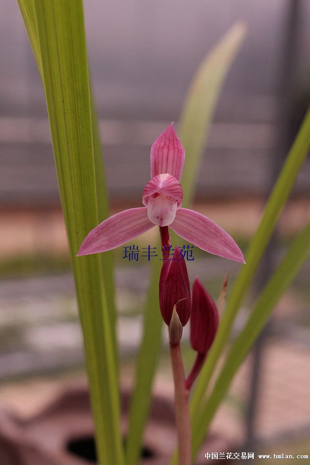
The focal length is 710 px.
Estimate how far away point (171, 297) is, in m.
0.22
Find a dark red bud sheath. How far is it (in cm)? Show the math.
Pixel: (175, 288)
Opposite edges: (175, 247), (182, 325)
Size in pixels = √((182 − 175)² + (325 − 247)²) = 78 px
True size ≈ 2.4 cm
Depth = focal length × true size / size in pixels = 710 × 2.4 / 78 = 21.8 cm
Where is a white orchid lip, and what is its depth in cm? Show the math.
Pixel: (162, 199)
Opposite edges: (160, 225), (165, 173)
Size in pixels = √((165 − 160)² + (225 − 173)²) = 52 px
True size ≈ 1.6 cm
Depth = focal length × true size / size in pixels = 710 × 1.6 / 52 = 21.8 cm
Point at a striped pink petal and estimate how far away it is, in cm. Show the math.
Pixel: (116, 231)
Opposite edges: (77, 255), (146, 214)
Size in pixels = √((146 − 77)² + (255 − 214)²) = 80 px
True size ≈ 2.4 cm
Depth = focal length × true size / size in pixels = 710 × 2.4 / 80 = 21.3 cm
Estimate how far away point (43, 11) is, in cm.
20.4
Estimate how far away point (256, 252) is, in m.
0.27
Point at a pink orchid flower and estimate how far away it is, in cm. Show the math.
Pixel: (163, 209)
Opposite edges: (89, 233), (218, 226)
Size in pixels = √((218 − 89)² + (233 − 226)²) = 129 px
True size ≈ 3.9 cm
Depth = focal length × true size / size in pixels = 710 × 3.9 / 129 = 21.5 cm
